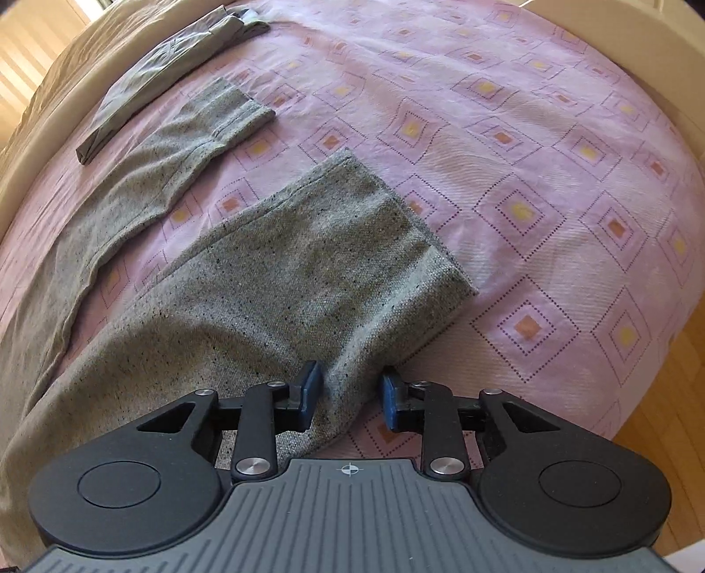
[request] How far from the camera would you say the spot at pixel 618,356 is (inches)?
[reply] ~4.7in
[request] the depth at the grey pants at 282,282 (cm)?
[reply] ~15.1cm
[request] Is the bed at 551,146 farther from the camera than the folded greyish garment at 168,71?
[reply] No
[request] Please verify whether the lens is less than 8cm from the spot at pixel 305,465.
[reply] Yes
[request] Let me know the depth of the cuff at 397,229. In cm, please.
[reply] ~16.0cm
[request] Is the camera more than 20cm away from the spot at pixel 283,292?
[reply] No
